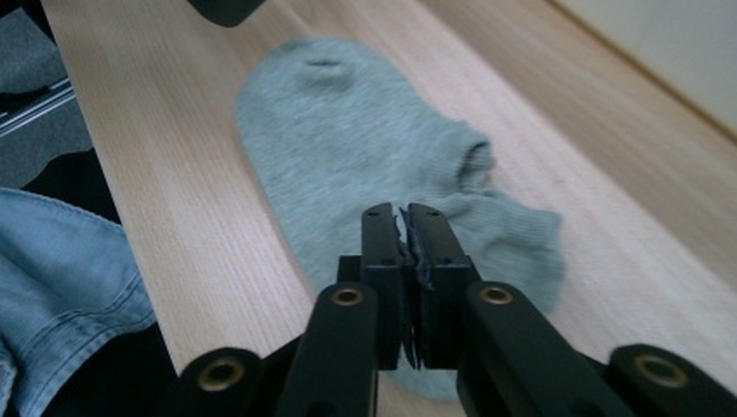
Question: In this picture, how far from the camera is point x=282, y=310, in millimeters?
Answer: The depth is 143 millimetres.

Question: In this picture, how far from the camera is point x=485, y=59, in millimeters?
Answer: The depth is 170 millimetres.

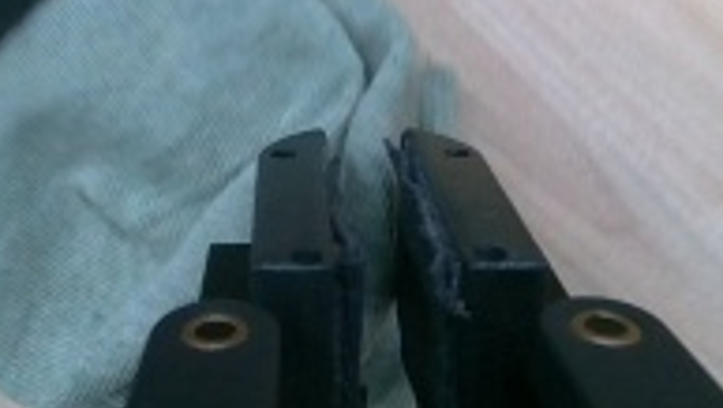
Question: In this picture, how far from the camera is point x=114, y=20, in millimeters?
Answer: The depth is 103 millimetres.

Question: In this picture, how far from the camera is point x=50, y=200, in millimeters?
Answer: The depth is 107 millimetres.

